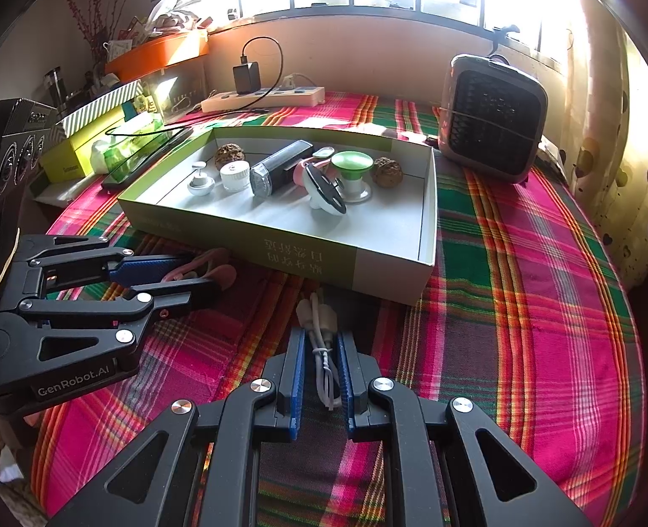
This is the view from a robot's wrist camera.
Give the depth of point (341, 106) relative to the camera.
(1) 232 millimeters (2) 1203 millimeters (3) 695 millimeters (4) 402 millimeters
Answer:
(4) 402 millimeters
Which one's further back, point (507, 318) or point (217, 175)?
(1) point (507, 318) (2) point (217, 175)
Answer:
(2) point (217, 175)
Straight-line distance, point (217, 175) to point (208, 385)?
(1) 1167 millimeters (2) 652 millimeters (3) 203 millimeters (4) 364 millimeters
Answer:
(3) 203 millimeters
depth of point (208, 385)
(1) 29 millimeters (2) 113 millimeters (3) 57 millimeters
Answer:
(2) 113 millimeters
